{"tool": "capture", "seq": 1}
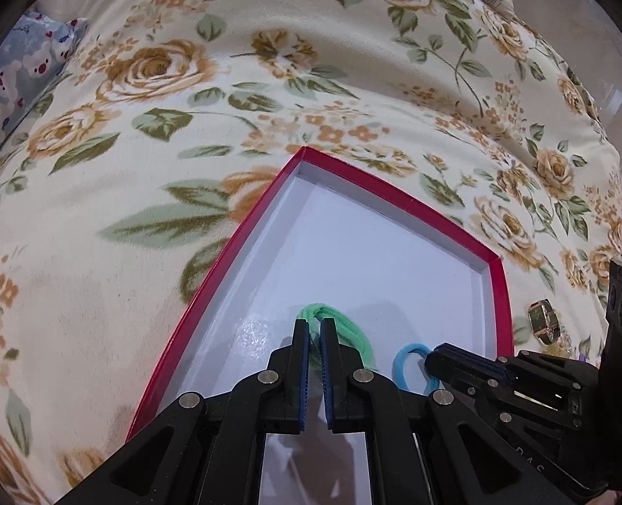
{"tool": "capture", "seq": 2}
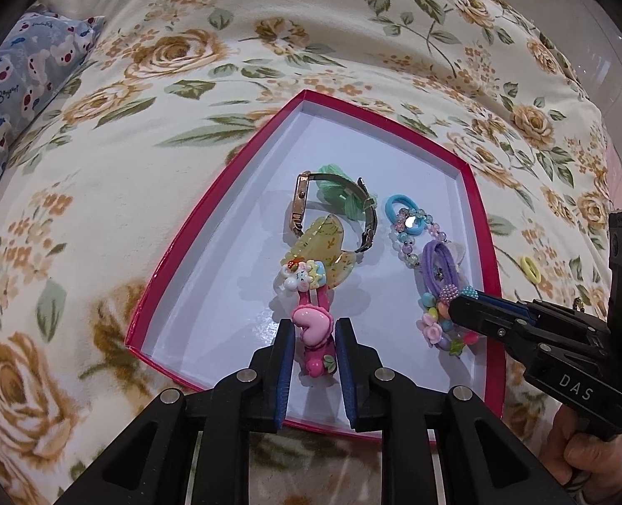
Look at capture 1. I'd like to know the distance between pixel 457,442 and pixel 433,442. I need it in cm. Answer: roughly 1.0cm
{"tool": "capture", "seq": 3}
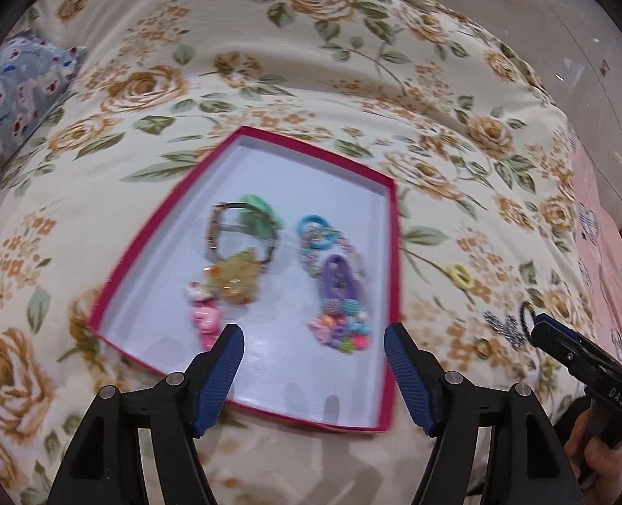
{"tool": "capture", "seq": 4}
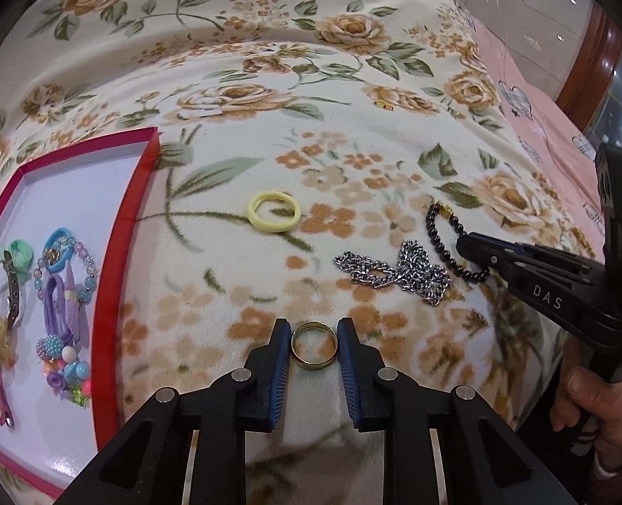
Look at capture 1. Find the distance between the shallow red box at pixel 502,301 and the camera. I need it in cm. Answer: I'd say 17.7cm.
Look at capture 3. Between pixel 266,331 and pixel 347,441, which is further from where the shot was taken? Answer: Pixel 266,331 is more distant.
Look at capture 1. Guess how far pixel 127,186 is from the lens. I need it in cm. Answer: Approximately 17.1cm.
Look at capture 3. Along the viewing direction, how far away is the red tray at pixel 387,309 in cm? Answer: I'd say 21.0cm.
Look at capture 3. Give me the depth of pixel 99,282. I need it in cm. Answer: Somewhere near 16.5cm.
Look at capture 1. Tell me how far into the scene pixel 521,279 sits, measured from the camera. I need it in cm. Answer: About 23.1cm from the camera.
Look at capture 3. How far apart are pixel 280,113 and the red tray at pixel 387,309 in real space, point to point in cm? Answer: Somewhere around 37.0cm.
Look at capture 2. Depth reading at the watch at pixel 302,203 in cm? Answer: Maybe 15.8cm.
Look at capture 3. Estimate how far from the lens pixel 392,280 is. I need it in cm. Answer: About 22.4cm from the camera.
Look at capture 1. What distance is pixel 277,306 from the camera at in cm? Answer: That's 14.5cm.
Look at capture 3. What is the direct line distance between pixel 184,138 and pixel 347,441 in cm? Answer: That's roughly 40.8cm.
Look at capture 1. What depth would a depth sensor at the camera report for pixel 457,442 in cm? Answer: Roughly 4.5cm.
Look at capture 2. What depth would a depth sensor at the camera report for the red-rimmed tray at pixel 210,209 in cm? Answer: Somewhere near 14.7cm.
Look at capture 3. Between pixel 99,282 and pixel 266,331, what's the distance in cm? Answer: About 15.6cm apart.
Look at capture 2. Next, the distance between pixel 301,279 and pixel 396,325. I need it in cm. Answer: 7.5cm or so.
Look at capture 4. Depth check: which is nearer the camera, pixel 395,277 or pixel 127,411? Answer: I'd say pixel 127,411.
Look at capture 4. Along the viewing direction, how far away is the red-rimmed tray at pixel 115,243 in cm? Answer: It's 12.3cm away.
